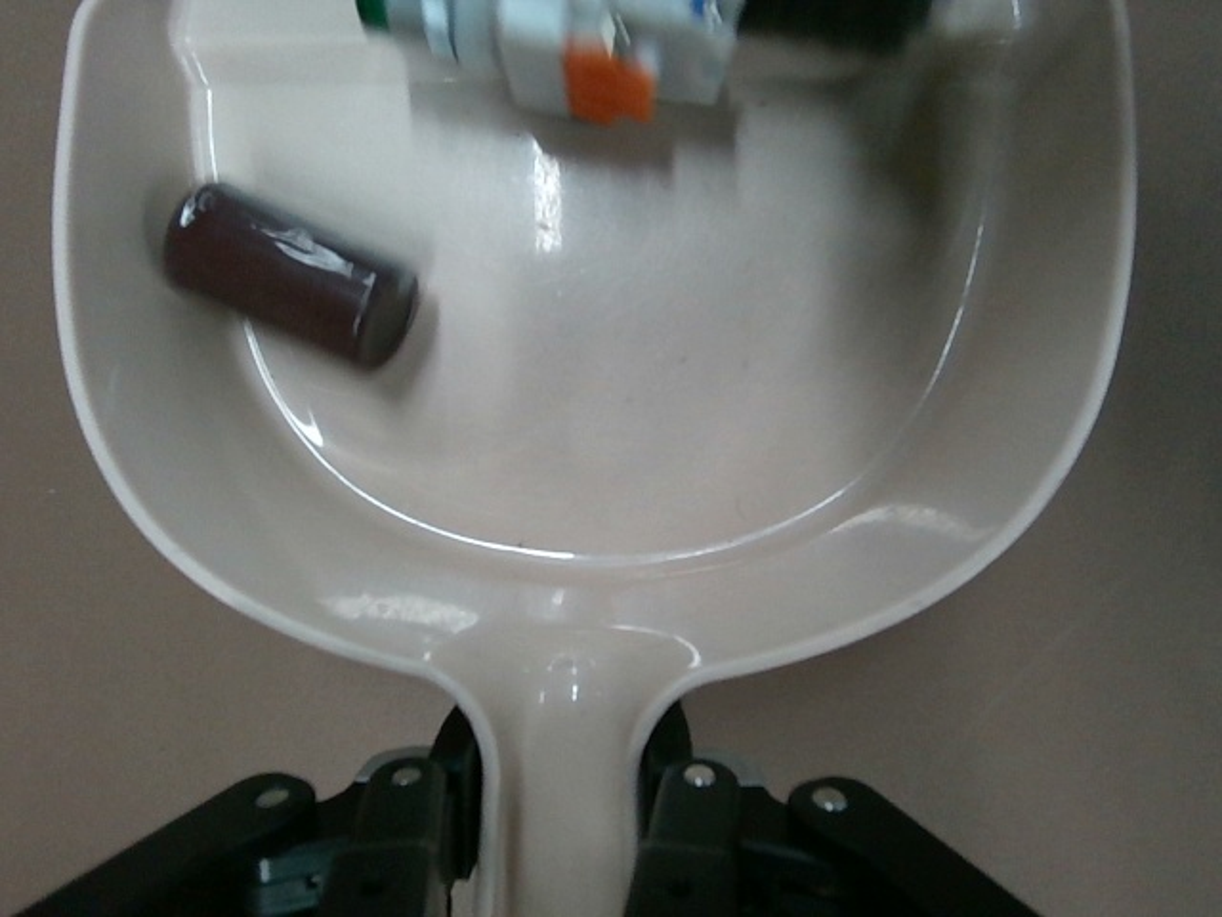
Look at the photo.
### 0.72 inches wide hole, the dark brown cylinder pass or not
Return a boolean.
false

### So how far is the dark brown cylinder at column 289, row 274 from the dustpan at column 631, row 440?
approximately 4 inches

### I'd like the distance from the camera to the dark brown cylinder.
approximately 7 inches

